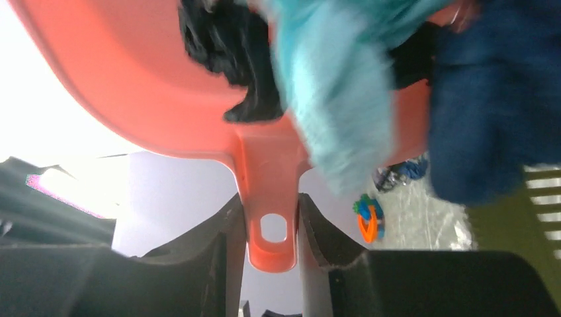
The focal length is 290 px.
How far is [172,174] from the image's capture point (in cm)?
112.2

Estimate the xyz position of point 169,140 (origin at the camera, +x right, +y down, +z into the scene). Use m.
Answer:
(-0.045, -0.006, 0.110)

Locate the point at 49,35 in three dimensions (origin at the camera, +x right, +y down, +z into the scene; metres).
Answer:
(-0.073, -0.037, 0.087)

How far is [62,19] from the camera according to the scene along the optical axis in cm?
9.1

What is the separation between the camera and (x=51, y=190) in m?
1.893

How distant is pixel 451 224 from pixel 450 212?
0.024 metres

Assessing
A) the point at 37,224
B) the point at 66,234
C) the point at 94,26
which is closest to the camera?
the point at 94,26

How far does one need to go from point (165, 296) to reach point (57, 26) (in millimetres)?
92

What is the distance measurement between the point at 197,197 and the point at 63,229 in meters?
1.671

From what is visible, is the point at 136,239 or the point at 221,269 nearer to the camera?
the point at 221,269

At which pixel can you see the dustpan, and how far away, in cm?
[165, 99], 11.8 cm

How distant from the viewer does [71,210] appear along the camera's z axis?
2.139 meters

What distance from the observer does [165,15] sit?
0.111m

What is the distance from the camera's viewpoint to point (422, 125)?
10.7 cm

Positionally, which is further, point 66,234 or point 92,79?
point 66,234

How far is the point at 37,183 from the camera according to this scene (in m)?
1.889

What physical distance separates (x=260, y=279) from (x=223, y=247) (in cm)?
95.6

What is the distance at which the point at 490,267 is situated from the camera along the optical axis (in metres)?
0.032
